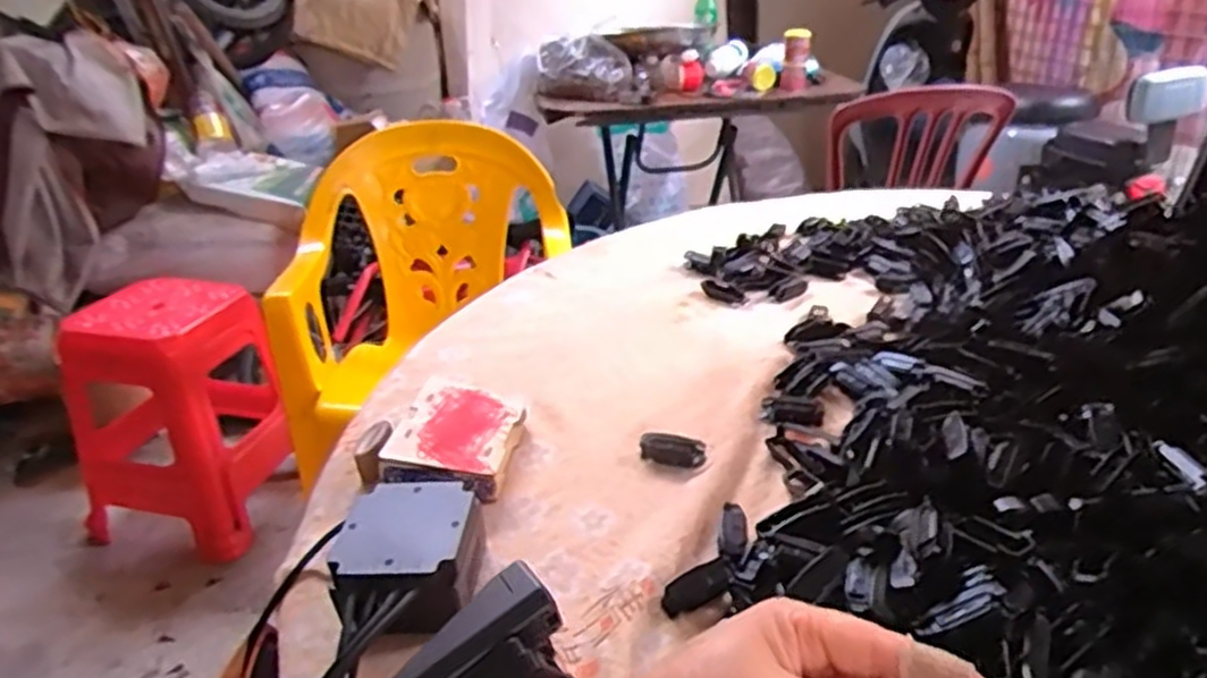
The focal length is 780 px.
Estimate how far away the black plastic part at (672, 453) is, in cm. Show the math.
Edges: (639, 445), (706, 456)
Actual span ≈ 5.1 cm
Apparent span = √((706 − 639)² + (456 − 445)²) = 68 px
Depth = focal length × actual span / apparent span = 780 × 5.1 / 68 = 58.5 cm
